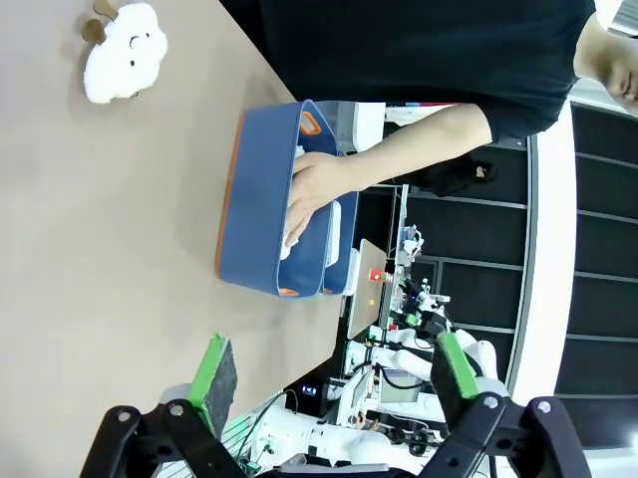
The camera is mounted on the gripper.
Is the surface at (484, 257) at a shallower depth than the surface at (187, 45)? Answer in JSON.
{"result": false}

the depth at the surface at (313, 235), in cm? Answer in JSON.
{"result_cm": 63.3}

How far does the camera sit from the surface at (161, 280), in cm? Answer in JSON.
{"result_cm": 37.2}

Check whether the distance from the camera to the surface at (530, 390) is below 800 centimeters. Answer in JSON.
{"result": true}

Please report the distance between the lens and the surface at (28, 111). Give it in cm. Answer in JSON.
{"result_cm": 19.1}

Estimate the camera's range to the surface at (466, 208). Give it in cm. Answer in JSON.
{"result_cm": 408.3}

